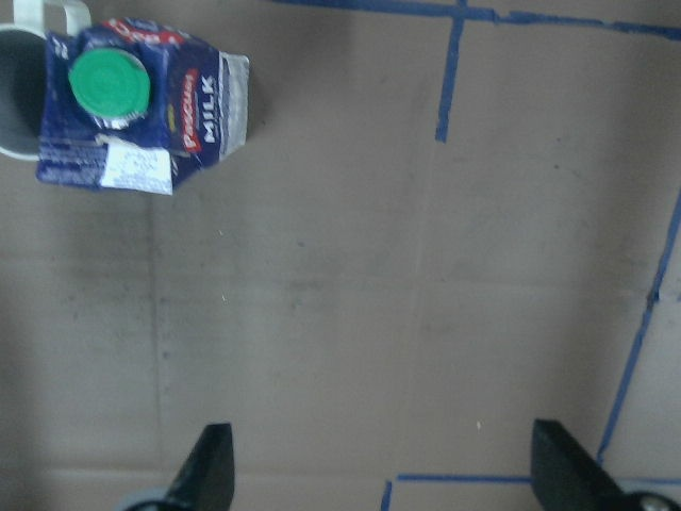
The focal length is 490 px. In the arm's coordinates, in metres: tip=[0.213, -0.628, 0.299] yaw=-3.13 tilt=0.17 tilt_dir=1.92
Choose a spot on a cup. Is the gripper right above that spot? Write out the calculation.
Cup: at (22, 37)
Going straight down, the gripper lands at: (338, 234)
Error right in the picture ≈ -0.202 m
Error up in the picture ≈ 0.156 m
Picture right, in the arm's axes = (cos(yaw), sin(yaw)) = (cos(-3.13), sin(-3.13)) = (-1.000, -0.012)
Picture up, in the arm's axes = (-sin(yaw), cos(yaw)) = (0.012, -1.000)
Move = error right × picture right + error up × picture up = -0.202 × (-1.000, -0.012) + 0.156 × (0.012, -1.000) = (0.204, -0.154) m
New position = tip + move = (0.213, -0.628) + (0.204, -0.154) = (0.417, -0.782) m
Length of the move = √(0.204² + (-0.154)²) = 0.256 m
Lined up (within 0.02 m)? 0.256 ≥ 0.02, so no
